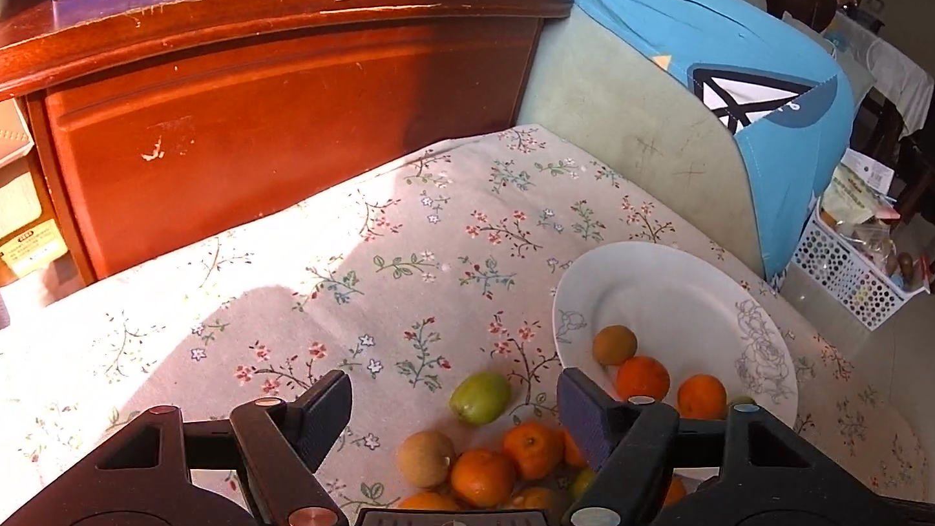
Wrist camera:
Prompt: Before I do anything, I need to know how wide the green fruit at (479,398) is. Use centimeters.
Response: 3.4 centimeters

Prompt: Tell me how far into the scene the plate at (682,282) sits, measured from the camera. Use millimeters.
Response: 361 millimeters

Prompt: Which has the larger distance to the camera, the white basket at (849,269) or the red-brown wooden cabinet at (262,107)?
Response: the white basket

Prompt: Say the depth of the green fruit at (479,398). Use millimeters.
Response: 244 millimeters

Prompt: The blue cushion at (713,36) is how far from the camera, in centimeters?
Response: 34.4 centimeters

